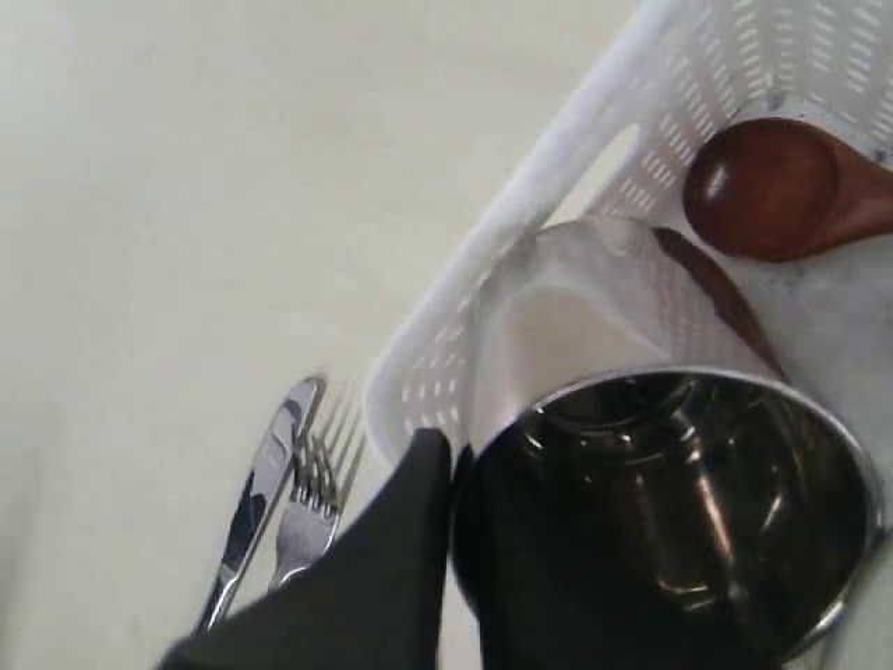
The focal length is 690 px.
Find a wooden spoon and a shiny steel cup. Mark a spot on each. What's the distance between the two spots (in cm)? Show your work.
Wooden spoon: pixel (783, 189), depth ≈ 18.5 cm
Shiny steel cup: pixel (671, 515), depth ≈ 13.3 cm
Gap in the image plane ≈ 8.5 cm
Depth gap = 18.5 - 13.3 = 5.2 cm
Distance = sqrt(gap in the image plane^2 + depth gap^2) = sqrt(8.5^2 + 5.2^2) = 10.0 cm
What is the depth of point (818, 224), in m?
0.180
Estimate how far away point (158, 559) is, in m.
0.330
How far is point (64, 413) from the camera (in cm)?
36.1
